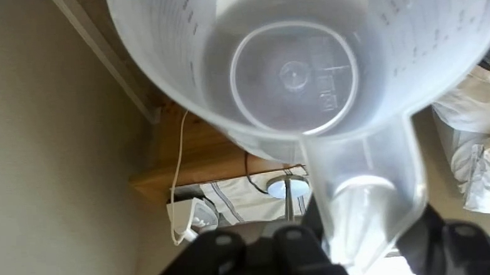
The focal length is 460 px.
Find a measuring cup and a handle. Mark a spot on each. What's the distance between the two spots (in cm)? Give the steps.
Measuring cup: at (303, 27), depth ≈ 23.5 cm
Handle: at (364, 165), depth ≈ 15.0 cm
Difference across the image ≈ 7.0 cm
Depth difference = 23.5 − 15.0 = 8.5 cm
Distance = √(difference across the image² + depth difference²) = √(7.0² + 8.5²) = 11.0 cm
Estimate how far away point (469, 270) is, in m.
0.10
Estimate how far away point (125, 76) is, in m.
1.73
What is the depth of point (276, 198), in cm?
144.5
